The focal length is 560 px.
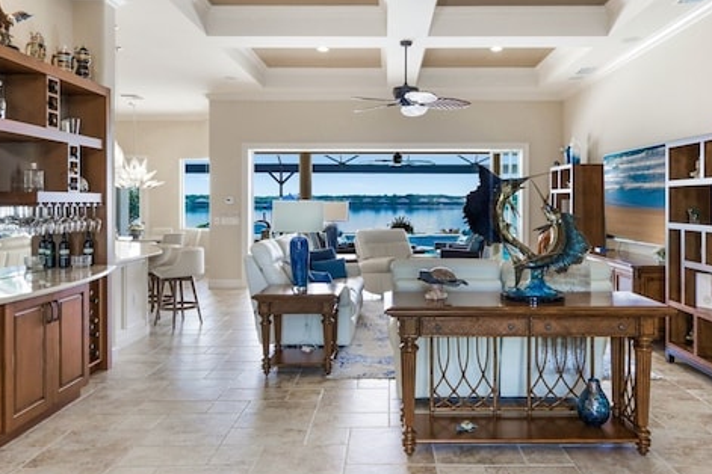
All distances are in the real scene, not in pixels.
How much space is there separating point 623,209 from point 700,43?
1857 mm

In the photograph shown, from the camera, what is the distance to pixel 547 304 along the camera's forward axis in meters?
2.88

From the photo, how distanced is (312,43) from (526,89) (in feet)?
12.3

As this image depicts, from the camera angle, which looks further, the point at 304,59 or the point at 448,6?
the point at 304,59

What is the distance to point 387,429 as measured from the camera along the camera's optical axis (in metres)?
3.37

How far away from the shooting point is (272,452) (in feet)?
10.2

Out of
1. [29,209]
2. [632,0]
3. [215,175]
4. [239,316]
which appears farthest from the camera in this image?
[215,175]

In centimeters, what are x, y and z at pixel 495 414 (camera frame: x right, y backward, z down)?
(81, -327, 103)

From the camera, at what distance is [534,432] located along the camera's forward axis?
3.03m

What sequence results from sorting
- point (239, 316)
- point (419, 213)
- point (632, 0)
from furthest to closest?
point (419, 213)
point (239, 316)
point (632, 0)

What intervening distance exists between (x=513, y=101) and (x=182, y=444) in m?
7.04

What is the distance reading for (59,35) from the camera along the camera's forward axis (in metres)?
4.51

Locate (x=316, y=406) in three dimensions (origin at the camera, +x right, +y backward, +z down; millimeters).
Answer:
(-253, -3772, 1115)

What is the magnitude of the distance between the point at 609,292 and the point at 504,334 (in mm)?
843

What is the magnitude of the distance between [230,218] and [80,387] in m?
4.96

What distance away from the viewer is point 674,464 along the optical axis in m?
2.84

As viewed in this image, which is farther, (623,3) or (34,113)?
(623,3)

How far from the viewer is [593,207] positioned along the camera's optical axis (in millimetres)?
6767

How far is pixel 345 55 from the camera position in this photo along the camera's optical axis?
23.7ft

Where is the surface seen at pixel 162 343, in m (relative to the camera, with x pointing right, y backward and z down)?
(-1.83, -5.51, 1.01)

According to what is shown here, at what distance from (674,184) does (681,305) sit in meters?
0.97

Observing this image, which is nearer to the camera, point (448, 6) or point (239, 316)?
point (448, 6)

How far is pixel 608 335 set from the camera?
9.35 feet
